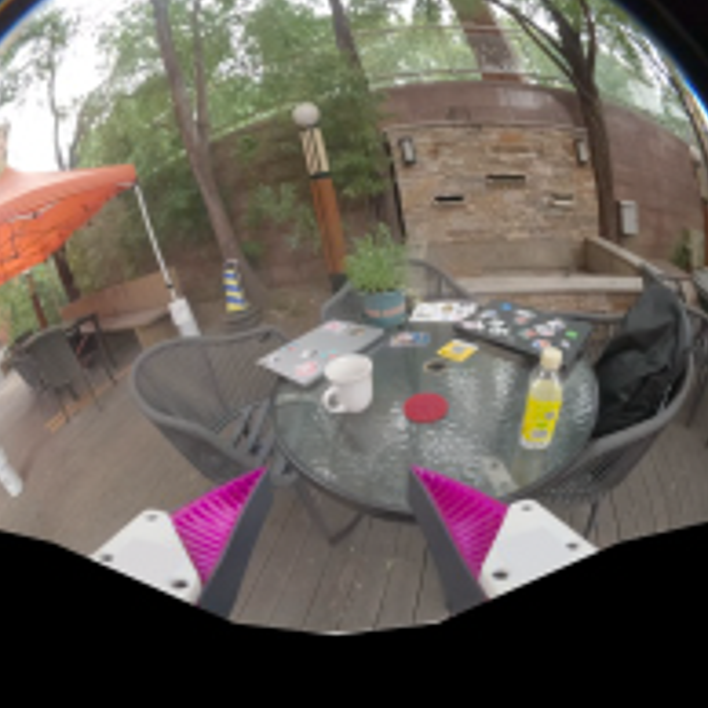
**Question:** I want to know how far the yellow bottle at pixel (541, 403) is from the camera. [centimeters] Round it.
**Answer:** The yellow bottle at pixel (541, 403) sits about 44 cm away.

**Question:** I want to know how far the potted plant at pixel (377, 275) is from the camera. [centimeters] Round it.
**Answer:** The potted plant at pixel (377, 275) sits about 91 cm away.

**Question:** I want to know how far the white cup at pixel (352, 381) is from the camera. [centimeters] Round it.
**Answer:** The white cup at pixel (352, 381) sits about 60 cm away.

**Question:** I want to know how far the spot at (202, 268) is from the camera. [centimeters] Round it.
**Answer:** The spot at (202, 268) sits about 339 cm away.

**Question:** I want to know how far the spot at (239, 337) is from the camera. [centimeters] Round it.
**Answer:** The spot at (239, 337) sits about 122 cm away.

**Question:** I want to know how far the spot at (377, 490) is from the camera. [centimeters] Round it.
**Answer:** The spot at (377, 490) sits about 47 cm away.

